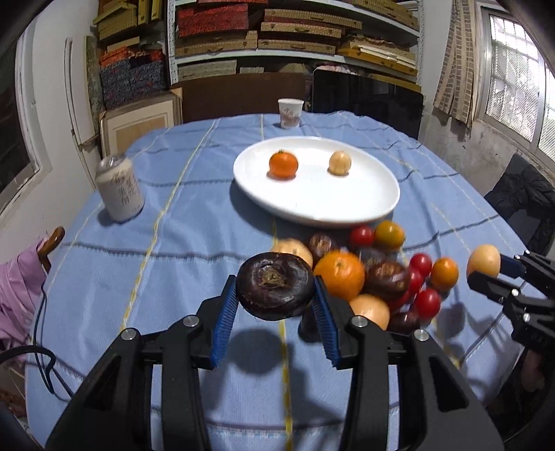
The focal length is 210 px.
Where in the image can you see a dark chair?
(524, 198)

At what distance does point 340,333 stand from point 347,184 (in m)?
0.296

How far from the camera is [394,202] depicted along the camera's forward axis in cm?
24.8

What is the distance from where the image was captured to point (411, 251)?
0.234m

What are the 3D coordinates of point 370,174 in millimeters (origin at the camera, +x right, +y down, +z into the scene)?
(170, -96, 342)

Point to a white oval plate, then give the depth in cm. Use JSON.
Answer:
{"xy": [347, 208], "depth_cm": 28.1}

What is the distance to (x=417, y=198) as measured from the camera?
31.2 centimetres

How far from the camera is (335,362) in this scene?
63mm

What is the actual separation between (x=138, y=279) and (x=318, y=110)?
4.682ft

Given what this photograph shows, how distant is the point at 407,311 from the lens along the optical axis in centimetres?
15.0

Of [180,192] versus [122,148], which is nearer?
[180,192]

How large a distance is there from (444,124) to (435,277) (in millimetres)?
1758

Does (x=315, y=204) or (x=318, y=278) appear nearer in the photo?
(x=318, y=278)

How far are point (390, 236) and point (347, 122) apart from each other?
1.872 ft

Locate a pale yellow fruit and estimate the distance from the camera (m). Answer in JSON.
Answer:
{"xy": [340, 162], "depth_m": 0.330}

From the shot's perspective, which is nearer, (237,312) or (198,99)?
(237,312)

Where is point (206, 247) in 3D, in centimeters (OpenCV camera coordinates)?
(-7.6, 2.1, 23.1)

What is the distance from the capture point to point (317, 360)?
14.6 cm

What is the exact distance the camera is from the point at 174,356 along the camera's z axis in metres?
0.056

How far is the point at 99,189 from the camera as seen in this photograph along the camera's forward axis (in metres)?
0.220

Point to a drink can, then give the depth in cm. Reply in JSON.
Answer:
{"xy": [120, 189], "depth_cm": 23.4}

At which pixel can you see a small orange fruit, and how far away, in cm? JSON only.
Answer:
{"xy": [283, 164], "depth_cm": 31.0}

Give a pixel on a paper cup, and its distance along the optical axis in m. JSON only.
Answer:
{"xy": [290, 113], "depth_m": 0.526}
